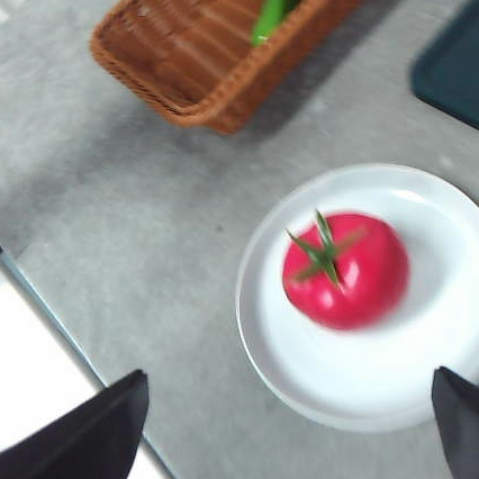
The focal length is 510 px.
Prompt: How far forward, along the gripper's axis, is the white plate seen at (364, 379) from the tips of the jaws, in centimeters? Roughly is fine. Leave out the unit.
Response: 18

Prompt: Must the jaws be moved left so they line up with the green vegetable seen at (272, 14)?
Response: yes

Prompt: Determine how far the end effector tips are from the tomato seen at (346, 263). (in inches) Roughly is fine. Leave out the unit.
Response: 7

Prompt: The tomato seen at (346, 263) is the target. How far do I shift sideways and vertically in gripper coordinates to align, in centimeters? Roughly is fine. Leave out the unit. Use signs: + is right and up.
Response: 3, -4

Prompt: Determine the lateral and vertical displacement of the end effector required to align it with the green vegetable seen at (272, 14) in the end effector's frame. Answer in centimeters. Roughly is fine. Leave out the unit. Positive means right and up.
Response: -2, 11

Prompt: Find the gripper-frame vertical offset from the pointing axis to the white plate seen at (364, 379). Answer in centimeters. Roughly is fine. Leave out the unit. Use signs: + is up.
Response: -12

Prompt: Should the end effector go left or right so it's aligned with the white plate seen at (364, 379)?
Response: right

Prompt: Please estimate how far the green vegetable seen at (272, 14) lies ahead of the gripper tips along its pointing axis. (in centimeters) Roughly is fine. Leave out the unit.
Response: 38

